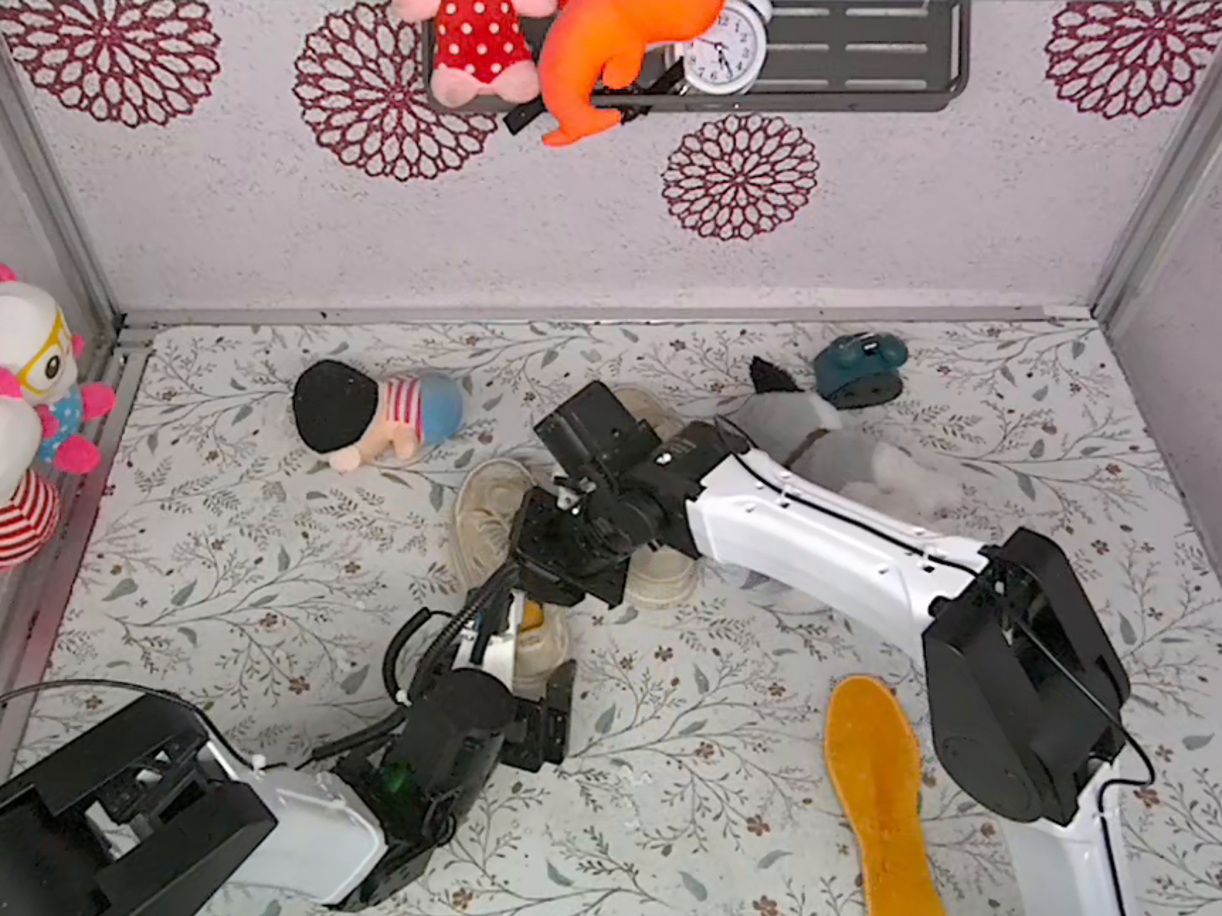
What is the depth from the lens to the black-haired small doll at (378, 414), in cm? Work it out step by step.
True size ≈ 17.3 cm
Opposite edges: (292, 414), (465, 414)
Size in pixels = 465 - 292 = 173 px
Focal length ≈ 1060 px
Distance = focal length · true size / size in pixels = 1060 · 17.3 / 173 = 106.0 cm
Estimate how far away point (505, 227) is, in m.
1.201
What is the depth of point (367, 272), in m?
1.235
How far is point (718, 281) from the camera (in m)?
1.263
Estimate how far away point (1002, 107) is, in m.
1.084
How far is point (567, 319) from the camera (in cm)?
123.7
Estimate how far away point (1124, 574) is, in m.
1.021
